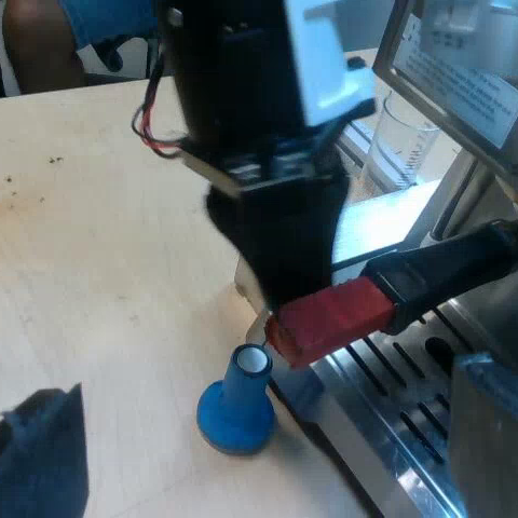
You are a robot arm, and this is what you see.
Prompt: Does the width of the blue tamper near x=239, y=405 exceed 4.3 in? Return a boolean.
Response: False

Prompt: how far away is the wooden table near x=60, y=237 from the camera in this shot
Give it in inches. Tell me briefly.
Response: Somewhere near 20.4 in.

Prompt: In terms of depth, which comes first from the camera: the handle near x=460, y=264 or the blue tamper near x=239, y=405? Tell me briefly.
Response: Pretty sure it's the handle.

